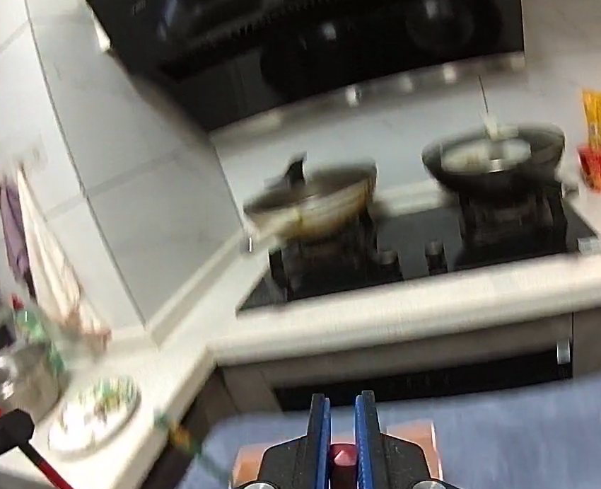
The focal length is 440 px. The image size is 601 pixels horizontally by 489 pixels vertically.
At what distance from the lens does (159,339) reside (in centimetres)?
89.2

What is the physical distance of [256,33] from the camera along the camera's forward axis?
936mm

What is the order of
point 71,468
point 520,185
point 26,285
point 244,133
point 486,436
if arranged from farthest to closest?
point 244,133 > point 26,285 > point 520,185 > point 71,468 > point 486,436

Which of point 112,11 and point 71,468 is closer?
point 71,468

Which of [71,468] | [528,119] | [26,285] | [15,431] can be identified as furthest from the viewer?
[528,119]

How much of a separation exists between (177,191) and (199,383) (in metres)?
0.518

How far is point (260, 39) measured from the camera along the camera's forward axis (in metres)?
0.971

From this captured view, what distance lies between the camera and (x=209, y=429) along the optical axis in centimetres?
77.4

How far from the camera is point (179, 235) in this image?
3.514 ft

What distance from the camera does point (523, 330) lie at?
0.662 metres

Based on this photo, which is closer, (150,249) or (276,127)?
(150,249)

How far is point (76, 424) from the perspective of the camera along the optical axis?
68.8 centimetres

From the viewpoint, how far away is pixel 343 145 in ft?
3.984

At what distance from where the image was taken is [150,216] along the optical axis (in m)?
0.975

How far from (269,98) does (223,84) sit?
127 mm

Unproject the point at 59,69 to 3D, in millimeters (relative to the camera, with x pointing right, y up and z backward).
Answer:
(-500, 372, -758)

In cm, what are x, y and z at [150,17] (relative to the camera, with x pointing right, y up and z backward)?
(-33.5, 50.5, -83.5)

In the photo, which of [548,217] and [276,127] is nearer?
[548,217]

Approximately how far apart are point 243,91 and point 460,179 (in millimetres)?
608

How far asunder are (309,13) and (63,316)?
32.83 inches

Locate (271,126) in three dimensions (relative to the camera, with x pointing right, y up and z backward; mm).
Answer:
(-83, 330, -1196)

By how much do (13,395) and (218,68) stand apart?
881 mm

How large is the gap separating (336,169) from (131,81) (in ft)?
1.822
